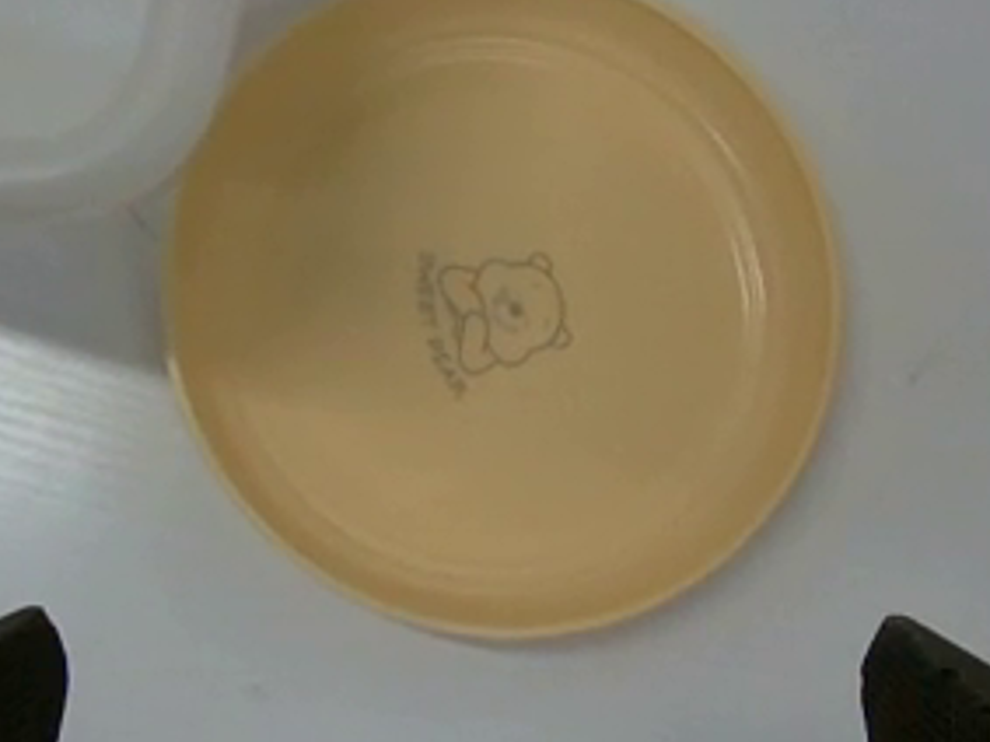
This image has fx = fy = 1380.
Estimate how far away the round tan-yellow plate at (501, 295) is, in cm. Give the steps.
Actual size: about 20.1 cm
Edge pixels: (263, 58), (743, 538)
Size in pixels = sqrt((743 - 263)^2 + (538 - 58)^2) = 679 px
Depth = focal length * actual size / size in pixels = 1380 * 20.1 / 679 = 40.9 cm
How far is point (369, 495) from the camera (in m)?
0.408
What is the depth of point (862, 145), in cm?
44.5
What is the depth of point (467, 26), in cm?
41.8
